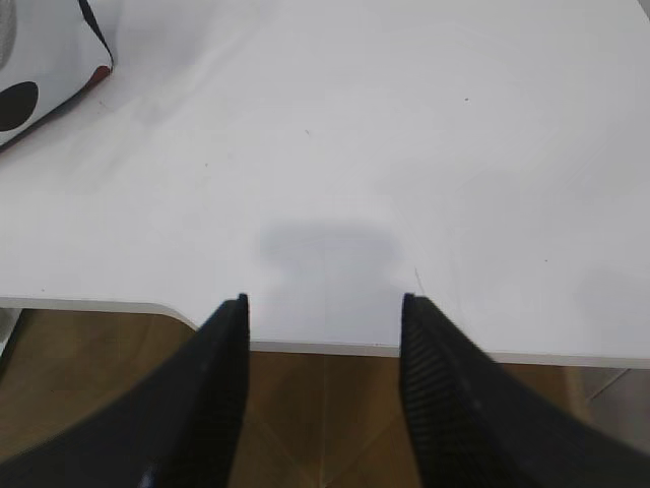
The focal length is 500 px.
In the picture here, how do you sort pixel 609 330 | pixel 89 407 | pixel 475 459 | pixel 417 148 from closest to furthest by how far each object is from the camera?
pixel 475 459 < pixel 609 330 < pixel 417 148 < pixel 89 407

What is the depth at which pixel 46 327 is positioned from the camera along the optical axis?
120.0 centimetres

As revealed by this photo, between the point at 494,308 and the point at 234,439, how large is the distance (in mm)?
278

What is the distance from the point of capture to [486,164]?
1.390 ft

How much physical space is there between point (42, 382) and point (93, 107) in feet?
2.950

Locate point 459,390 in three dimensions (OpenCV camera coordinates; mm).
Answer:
(21, 26, 79)

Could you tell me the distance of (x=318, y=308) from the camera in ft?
1.145

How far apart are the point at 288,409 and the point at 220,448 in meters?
1.077

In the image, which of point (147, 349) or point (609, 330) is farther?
point (147, 349)

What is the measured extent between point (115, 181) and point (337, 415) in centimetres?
83.8

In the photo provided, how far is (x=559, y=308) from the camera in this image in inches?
13.62

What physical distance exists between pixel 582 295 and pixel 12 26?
442mm

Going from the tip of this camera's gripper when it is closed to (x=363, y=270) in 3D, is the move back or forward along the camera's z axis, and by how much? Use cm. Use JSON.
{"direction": "forward", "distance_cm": 24.5}

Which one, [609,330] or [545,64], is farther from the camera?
[545,64]

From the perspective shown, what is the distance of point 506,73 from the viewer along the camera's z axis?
492 millimetres

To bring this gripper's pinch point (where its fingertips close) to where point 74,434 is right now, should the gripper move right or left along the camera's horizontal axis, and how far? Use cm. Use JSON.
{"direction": "left", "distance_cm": 3.3}

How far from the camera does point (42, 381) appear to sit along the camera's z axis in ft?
3.689

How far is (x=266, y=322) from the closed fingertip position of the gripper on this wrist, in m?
0.230

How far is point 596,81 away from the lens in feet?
1.580

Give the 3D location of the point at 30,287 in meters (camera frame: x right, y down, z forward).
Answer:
(-0.214, 0.045, 0.364)

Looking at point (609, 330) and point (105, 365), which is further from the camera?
point (105, 365)

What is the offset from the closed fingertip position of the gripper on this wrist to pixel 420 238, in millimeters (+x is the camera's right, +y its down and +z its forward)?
(73, -16, 260)

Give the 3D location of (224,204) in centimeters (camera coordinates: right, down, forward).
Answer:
(-8.3, -1.7, 40.3)

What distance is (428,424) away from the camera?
0.097m

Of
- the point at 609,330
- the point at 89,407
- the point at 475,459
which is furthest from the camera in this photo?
the point at 89,407

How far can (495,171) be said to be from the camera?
1.375 ft

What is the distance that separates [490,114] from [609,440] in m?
0.429
